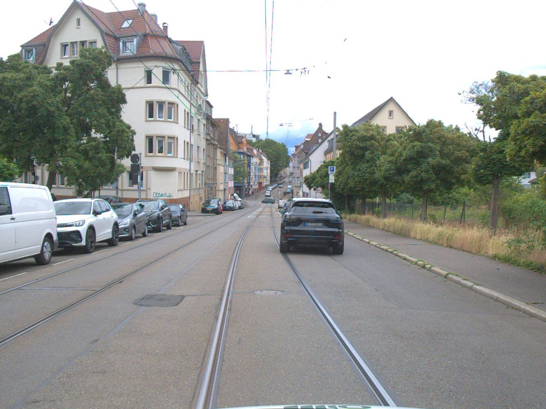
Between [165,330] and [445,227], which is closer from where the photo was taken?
[165,330]

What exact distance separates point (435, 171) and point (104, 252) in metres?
15.4

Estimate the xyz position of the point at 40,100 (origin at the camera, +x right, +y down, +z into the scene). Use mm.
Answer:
(-10853, -4659, 26276)

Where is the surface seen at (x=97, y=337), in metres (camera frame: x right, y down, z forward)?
(-2.01, 1.46, 6.44)

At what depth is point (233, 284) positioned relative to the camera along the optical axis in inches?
429

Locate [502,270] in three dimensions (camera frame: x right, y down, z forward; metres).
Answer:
(5.51, 1.53, 13.01)

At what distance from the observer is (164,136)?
55295 millimetres

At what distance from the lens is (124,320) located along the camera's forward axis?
7348 millimetres

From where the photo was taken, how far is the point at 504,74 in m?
17.9

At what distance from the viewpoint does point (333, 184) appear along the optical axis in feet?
160

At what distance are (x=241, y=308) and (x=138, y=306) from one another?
154 centimetres

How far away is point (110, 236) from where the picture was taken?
18.9m

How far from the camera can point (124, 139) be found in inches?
1122

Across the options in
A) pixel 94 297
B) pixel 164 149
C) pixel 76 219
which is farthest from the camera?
pixel 164 149

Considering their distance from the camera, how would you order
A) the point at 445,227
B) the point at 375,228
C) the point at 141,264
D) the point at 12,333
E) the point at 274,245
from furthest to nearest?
the point at 375,228 > the point at 445,227 > the point at 274,245 > the point at 141,264 > the point at 12,333

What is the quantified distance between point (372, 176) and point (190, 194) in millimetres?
37178

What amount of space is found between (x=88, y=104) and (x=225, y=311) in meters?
22.4

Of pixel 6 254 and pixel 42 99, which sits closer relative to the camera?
pixel 6 254

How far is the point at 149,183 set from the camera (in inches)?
2180

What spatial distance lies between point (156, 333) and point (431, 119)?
69.5 feet

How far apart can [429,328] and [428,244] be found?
538 inches

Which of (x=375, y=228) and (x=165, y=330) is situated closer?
(x=165, y=330)

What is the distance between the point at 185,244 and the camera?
19.1 metres
